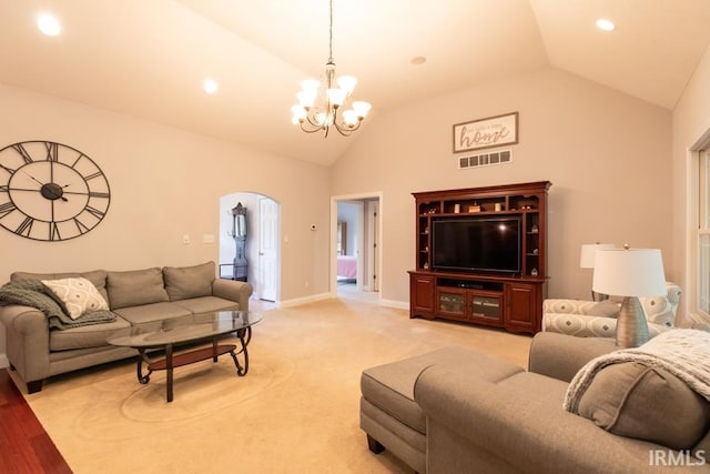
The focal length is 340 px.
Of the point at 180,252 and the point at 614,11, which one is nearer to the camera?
the point at 614,11

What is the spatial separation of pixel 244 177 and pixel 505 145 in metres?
4.10

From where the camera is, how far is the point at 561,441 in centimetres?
107

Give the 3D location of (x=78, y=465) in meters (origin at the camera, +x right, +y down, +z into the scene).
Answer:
(-1.56, 1.29, 1.94)

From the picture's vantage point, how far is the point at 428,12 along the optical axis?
132 inches

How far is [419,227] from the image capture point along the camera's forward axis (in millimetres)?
5617

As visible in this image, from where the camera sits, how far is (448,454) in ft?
4.83

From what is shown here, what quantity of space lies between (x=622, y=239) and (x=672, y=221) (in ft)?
1.63

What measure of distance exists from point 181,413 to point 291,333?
2.08m

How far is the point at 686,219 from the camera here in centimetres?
330

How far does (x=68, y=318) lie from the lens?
3.07 metres

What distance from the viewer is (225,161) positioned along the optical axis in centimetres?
545

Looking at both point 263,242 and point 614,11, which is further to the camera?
point 263,242

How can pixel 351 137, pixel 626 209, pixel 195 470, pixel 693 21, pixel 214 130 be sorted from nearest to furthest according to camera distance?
1. pixel 195 470
2. pixel 693 21
3. pixel 626 209
4. pixel 214 130
5. pixel 351 137

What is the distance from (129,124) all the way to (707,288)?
6371mm

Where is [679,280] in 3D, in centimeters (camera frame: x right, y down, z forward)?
(345, 46, 367)

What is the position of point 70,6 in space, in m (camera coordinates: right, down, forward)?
(-2.52, -2.04, 3.05)

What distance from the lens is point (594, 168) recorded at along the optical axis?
174 inches

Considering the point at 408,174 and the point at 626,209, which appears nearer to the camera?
the point at 626,209

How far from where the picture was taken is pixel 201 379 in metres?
3.08

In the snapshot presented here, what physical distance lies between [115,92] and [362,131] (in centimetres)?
392

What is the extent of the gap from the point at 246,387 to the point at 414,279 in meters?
3.23

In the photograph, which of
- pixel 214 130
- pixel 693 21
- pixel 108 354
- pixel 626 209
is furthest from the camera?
pixel 214 130
